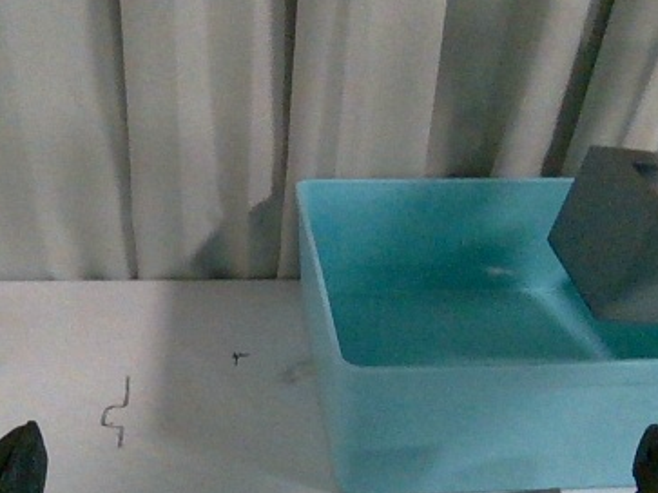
I want to know how far the surface at <164, 464> is from the camera. In mm, please. Just the number.
436
What is the distance between the camera and the surface at <486, 299>, in mm? Just the number.
620
Tell me how far into the scene the surface at <162, 144> sits, measured from the camera. In mm, please. Just the number.
545
What depth does the camera see the surface at <62, 368> at, in mm? Just the number.
508
